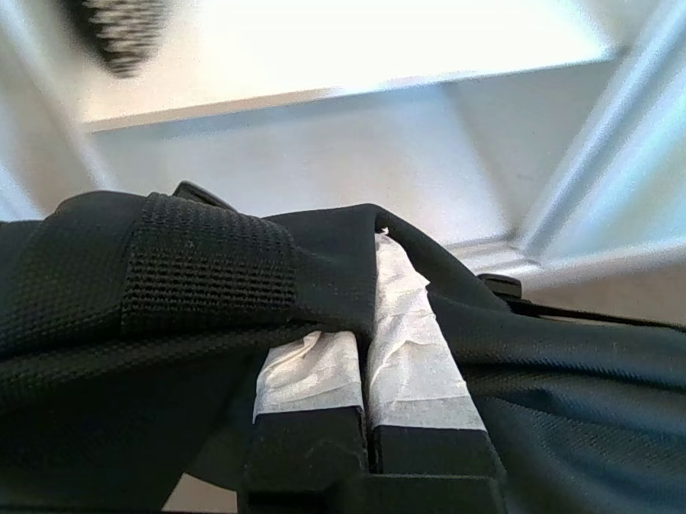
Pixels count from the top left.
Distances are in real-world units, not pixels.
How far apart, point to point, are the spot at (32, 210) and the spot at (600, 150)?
79.3 cm
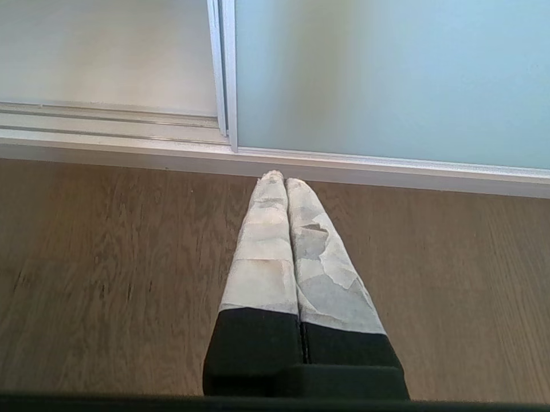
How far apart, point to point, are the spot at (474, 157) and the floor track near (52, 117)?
87.9 cm
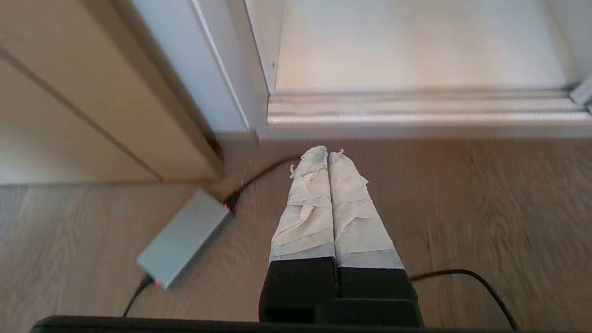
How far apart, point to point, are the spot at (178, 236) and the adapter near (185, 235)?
1.5 cm
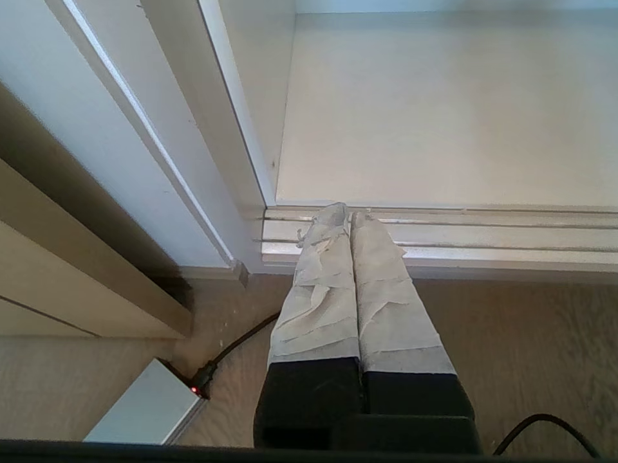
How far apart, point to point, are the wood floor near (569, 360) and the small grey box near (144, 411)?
66.8 cm
